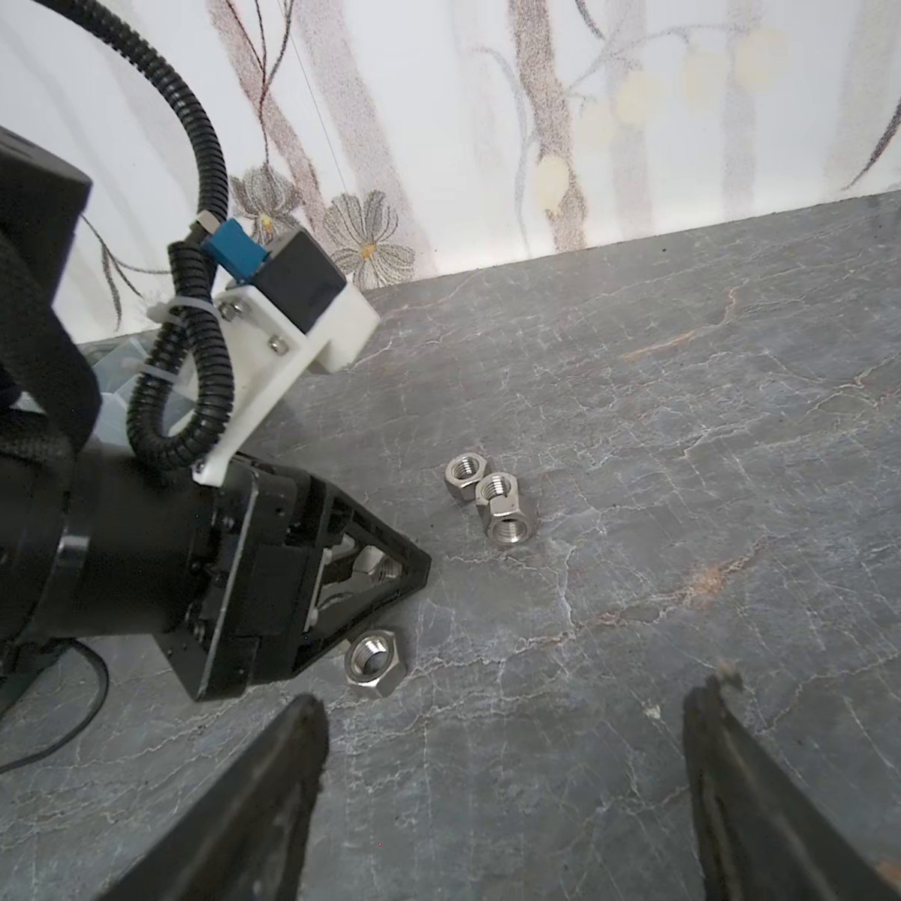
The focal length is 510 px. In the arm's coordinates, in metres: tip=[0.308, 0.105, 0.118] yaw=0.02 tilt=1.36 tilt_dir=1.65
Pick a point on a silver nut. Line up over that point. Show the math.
Silver nut: pixel (376, 670)
Going straight down, the gripper lands at: (581, 888)
Error right in the picture ≈ -0.084 m
Error up in the picture ≈ 0.076 m
Picture right, in the arm's axes = (cos(yaw), sin(yaw)) = (cos(0.02), sin(0.02)) = (1.000, 0.020)
Picture up, in the arm's axes = (-sin(yaw), cos(yaw)) = (-0.020, 1.000)
Move = error right · picture right + error up · picture up = -0.084 · (1.000, 0.020) + 0.076 · (-0.020, 1.000) = (-0.086, 0.074) m
Goal = tip + move = (0.308, 0.105) + (-0.086, 0.074) = (0.222, 0.179) m
Length of the move = √((-0.086)² + 0.074²) = 0.113 m
Lined up to begin with (within 0.02 m)? 0.113 ≥ 0.02, so no
